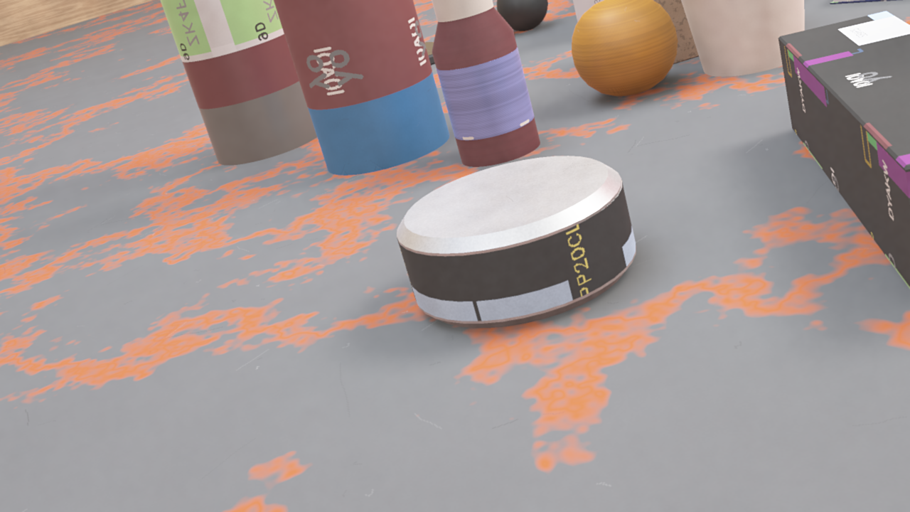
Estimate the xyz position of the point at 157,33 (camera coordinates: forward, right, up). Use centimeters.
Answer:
(177.9, -49.5, 37.0)

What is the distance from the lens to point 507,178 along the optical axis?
0.410 metres

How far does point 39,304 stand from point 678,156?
324 millimetres

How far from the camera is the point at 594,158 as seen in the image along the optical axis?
52.3cm

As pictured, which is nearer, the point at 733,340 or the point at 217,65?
the point at 733,340

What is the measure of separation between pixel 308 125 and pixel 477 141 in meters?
0.202

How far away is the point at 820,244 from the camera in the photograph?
0.366 m

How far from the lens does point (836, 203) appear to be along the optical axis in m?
0.395

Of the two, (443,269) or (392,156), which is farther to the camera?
(392,156)

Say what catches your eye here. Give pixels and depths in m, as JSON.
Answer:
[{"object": "bottle", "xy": [483, 83], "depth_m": 0.541}]

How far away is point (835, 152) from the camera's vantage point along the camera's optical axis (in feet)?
1.286

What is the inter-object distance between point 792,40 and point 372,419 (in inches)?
9.99

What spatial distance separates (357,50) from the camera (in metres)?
0.582

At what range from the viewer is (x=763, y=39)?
580 mm

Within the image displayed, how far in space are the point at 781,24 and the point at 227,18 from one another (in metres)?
0.337

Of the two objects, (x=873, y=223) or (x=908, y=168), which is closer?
(x=908, y=168)

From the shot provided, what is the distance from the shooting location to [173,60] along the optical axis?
53.97 inches

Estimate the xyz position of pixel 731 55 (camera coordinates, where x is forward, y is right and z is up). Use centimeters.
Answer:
(58.9, 15.3, 11.1)
